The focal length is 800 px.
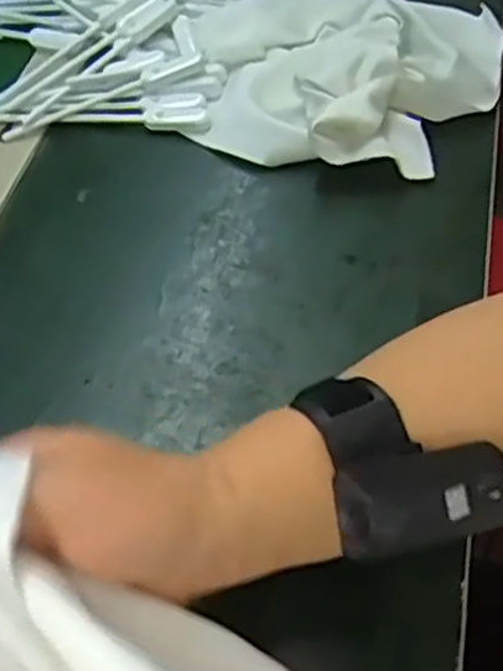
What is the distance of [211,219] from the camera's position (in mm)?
495

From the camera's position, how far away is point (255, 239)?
481mm

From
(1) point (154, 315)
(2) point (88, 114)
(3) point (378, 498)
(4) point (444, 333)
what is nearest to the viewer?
(3) point (378, 498)

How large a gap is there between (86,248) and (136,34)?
0.186 meters

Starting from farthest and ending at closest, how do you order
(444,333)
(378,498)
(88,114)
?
(88,114) > (444,333) > (378,498)

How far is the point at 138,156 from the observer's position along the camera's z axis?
52.5cm

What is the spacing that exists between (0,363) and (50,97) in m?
0.214

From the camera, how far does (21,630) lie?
0.265m

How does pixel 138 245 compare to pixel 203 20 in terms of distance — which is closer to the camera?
pixel 138 245

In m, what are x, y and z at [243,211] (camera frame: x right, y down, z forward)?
(-0.005, -0.078, 0.496)

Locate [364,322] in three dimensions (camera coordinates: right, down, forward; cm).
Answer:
(6.4, -0.8, 45.1)

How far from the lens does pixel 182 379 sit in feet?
1.397

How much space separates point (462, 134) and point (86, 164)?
0.252 metres

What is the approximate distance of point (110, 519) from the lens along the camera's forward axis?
28.0cm

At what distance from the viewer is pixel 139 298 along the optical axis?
457 millimetres

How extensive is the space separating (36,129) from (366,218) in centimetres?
23.0

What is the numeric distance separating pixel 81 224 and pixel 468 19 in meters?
0.341

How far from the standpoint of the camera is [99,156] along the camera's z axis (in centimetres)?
52.5

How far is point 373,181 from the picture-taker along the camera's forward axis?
0.502 metres

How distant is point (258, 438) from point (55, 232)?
0.225 m

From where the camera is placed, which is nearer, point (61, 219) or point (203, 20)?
point (61, 219)

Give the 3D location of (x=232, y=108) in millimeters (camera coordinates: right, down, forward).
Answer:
(-13, -154, 532)

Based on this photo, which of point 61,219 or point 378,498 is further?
point 61,219
